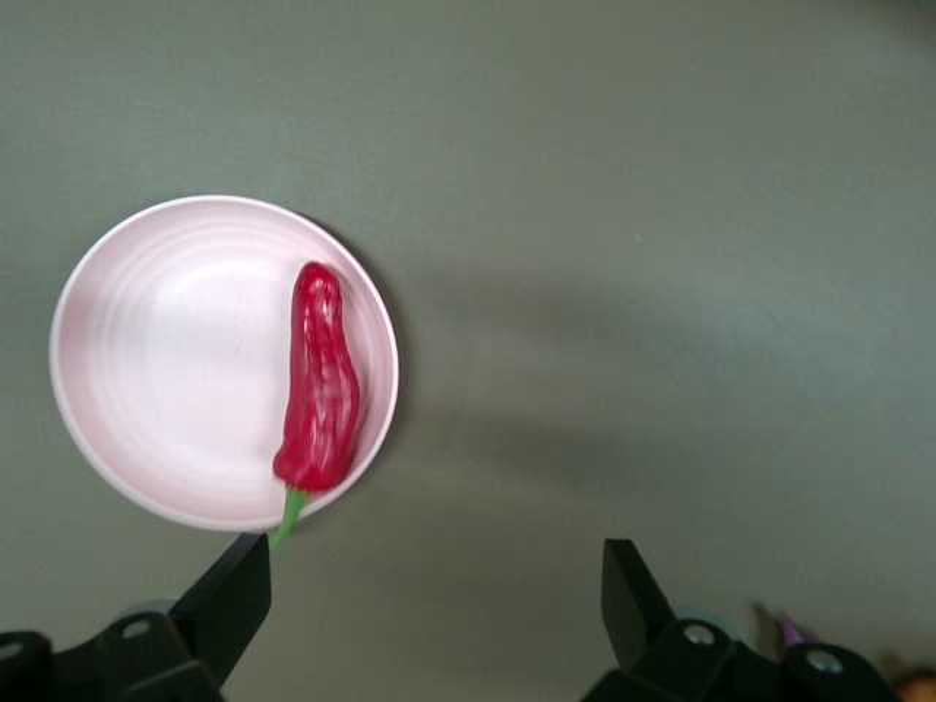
> Which direction, right or left, would you tug the chili at (319,380) to get it farther from the middle of the image?
(A) left (B) right
(A)
> In an unaltered print of this photo, which half, left or right, should you tell a friend to check for the chili at (319,380)?
(A) left (B) right
(A)
